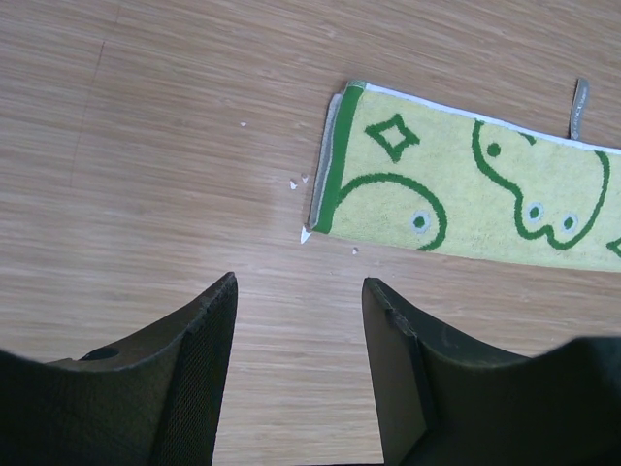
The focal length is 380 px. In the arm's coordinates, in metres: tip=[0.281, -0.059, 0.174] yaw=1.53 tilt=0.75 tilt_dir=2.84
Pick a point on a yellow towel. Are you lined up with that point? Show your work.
Yellow towel: at (417, 174)
Going straight down, the gripper lands at: (257, 226)
Error right in the image ≈ 0.135 m
Error up in the image ≈ 0.042 m
Image right, in the arm's axes = (cos(yaw), sin(yaw)) = (cos(1.53), sin(1.53)) = (0.041, 0.999)
Image up, in the arm's axes = (-sin(yaw), cos(yaw)) = (-0.999, 0.041)
Move = error right × image right + error up × image up = 0.135 × (0.041, 0.999) + 0.042 × (-0.999, 0.041) = (-0.036, 0.137) m
Goal = tip + move = (0.281, -0.059) + (-0.036, 0.137) = (0.245, 0.078) m
Distance to move = √((-0.036)² + 0.137²) = 0.142 m
Lined up (within 0.02 m)? 0.142 ≥ 0.02, so no
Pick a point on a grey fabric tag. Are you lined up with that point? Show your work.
Grey fabric tag: at (580, 97)
Going straight down, the gripper lands at: (257, 226)
Error right in the image ≈ 0.303 m
Error up in the image ≈ 0.114 m
Image right, in the arm's axes = (cos(yaw), sin(yaw)) = (cos(1.53), sin(1.53)) = (0.041, 0.999)
Image up, in the arm's axes = (-sin(yaw), cos(yaw)) = (-0.999, 0.041)
Move = error right × image right + error up × image up = 0.303 × (0.041, 0.999) + 0.114 × (-0.999, 0.041) = (-0.101, 0.307) m
Goal = tip + move = (0.281, -0.059) + (-0.101, 0.307) = (0.180, 0.248) m
Distance to move = √((-0.101)² + 0.307²) = 0.323 m
Lined up (within 0.02 m)? 0.323 ≥ 0.02, so no
